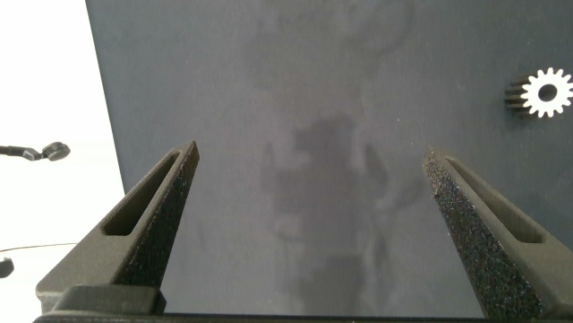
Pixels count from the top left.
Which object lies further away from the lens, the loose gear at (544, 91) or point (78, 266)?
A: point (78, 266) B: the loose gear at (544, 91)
B

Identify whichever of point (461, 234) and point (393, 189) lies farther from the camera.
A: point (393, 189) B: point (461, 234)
A

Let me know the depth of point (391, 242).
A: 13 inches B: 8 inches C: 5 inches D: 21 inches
A

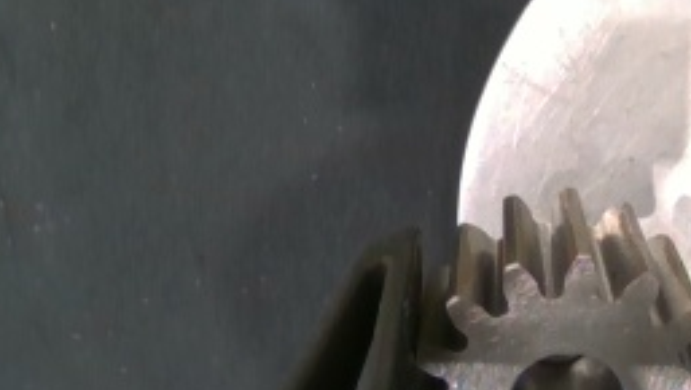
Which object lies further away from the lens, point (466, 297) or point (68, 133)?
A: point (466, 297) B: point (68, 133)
B

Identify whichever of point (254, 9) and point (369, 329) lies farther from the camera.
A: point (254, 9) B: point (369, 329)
A

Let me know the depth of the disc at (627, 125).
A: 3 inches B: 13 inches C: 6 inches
C

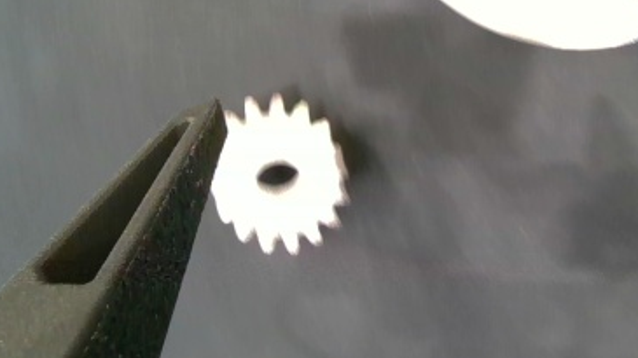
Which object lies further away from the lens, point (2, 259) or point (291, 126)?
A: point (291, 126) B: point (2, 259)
B

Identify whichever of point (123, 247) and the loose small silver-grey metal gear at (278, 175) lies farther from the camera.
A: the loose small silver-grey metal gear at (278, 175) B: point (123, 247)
A

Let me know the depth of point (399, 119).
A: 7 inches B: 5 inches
A

